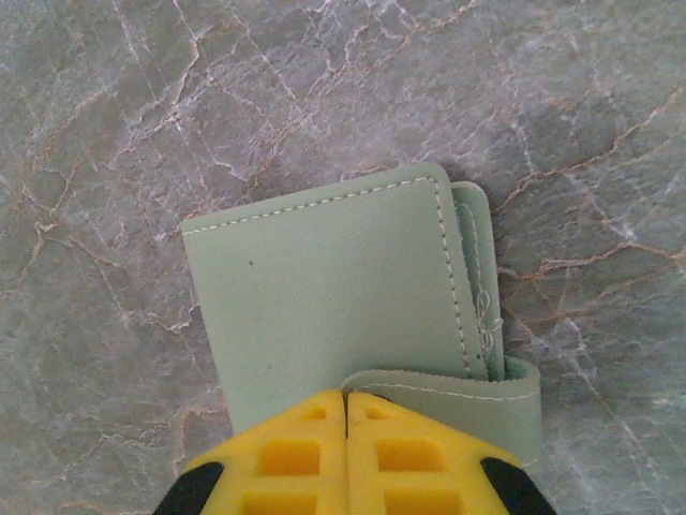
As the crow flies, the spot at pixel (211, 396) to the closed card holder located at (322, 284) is 7.5 centimeters.
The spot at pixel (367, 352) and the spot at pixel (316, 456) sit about 3.0 centimeters from each other.
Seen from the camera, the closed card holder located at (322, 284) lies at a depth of 9.8 centimeters.
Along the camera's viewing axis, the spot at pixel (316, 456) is 7.1 centimeters out.
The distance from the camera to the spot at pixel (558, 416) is 9.8 centimeters.
